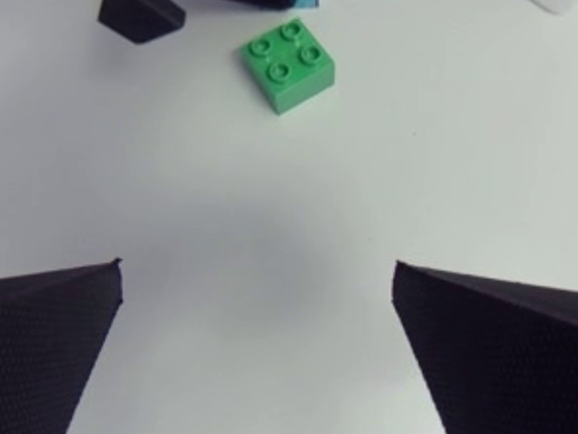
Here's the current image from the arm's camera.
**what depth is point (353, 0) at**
Approx. 8.4 inches

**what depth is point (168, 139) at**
Approx. 8.0 inches

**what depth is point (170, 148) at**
Approx. 8.0 inches

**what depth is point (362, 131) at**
Approx. 7.8 inches

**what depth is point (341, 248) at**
Approx. 7.4 inches

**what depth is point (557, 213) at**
Approx. 7.2 inches

